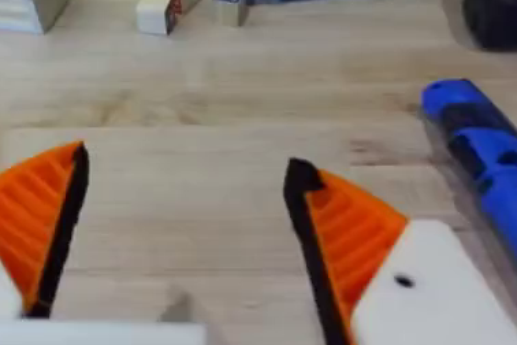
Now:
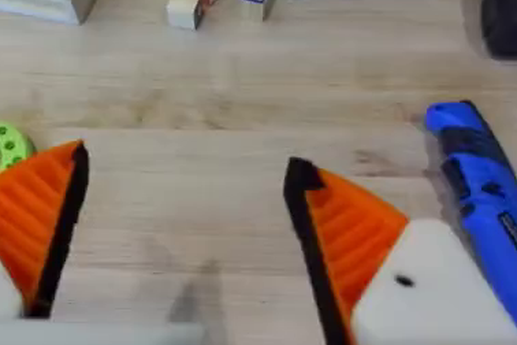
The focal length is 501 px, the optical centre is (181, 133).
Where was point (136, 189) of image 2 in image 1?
[98, 188]
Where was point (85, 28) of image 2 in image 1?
[49, 36]
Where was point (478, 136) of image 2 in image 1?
[484, 109]
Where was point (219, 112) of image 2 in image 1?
[194, 109]
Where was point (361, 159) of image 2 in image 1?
[357, 149]
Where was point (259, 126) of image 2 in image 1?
[239, 120]
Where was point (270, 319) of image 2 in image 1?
[263, 329]
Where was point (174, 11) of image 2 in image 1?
[144, 11]
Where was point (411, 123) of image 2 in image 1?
[406, 112]
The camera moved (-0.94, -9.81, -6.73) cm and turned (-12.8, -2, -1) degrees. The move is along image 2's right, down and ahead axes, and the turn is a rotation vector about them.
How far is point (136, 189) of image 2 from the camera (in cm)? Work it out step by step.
Same point in image 1: (98, 188)
Lens distortion: small
Corrected for the turn = (98, 188) rotated by (12.8, 2, 1) degrees = (116, 74)
Disparity in y = 74 - 189 = -115 px
Pixels from centre = 74 - 133 = -59 px
Depth = (focal length * move down - pixels from centre * move ahead) / disparity = (501 * (-9.81) - (-59) * (-6.73)) / (-115) = (-4914.81 - 397.07) / (-115) = -5311.88 / (-115) = 46.2 cm
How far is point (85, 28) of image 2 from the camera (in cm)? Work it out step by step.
Same point in image 1: (49, 36)
Lens distortion: small
Corrected for the turn = (49, 36) rotated by (12.8, 2, 1) degrees = (62, -88)
Disparity in y = -88 - 28 = -116 px
Pixels from centre = -88 - 133 = -221 px
Depth = (focal length * move down - pixels from centre * move ahead) / disparity = (501 * (-9.81) - (-221) * (-6.73)) / (-116) = (-4914.81 - 1487.33) / (-116) = -6402.14 / (-116) = 55.2 cm
